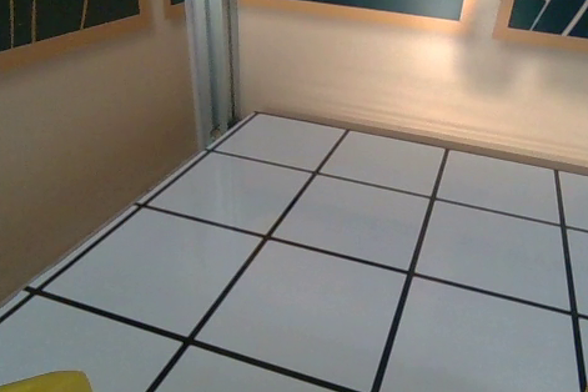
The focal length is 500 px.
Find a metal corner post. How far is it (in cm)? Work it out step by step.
Pixel: (209, 29)
Edges: (188, 33), (238, 27)
Span in pixels = sqrt((238 - 188)^2 + (33 - 27)^2) = 50 px
Real span: about 5.1 cm
Distance from the camera = focal length * real span / span in pixels = 500 * 5.1 / 50 = 51.0 cm
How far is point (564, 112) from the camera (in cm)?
44.0
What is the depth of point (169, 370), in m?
0.241
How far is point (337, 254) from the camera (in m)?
0.326
